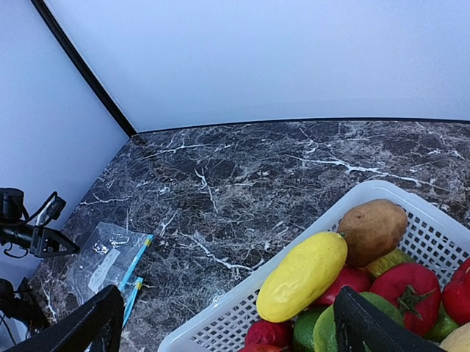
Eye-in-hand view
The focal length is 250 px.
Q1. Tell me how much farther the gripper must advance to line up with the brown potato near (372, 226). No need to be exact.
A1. Still 12 cm.

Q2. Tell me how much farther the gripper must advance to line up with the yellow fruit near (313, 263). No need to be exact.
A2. 9 cm in the pointing direction.

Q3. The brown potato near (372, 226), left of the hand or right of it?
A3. Confirmed: right.

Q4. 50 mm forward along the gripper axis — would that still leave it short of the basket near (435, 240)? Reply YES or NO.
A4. YES

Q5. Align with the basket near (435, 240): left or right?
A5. Should be right.

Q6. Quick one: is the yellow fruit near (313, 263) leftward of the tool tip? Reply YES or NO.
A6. NO

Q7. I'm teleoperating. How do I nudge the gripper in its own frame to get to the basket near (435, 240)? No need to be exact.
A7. In the gripper frame, the offset from the fingertips to the basket near (435, 240) is 23 cm to the right, 7 cm down and 10 cm forward.

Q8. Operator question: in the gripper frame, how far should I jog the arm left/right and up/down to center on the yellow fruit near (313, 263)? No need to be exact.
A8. It's 7 cm to the right and 7 cm down.

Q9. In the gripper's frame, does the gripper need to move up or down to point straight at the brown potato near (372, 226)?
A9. In the tool frame, pointing straight at the brown potato near (372, 226) requires the gripper to move down.

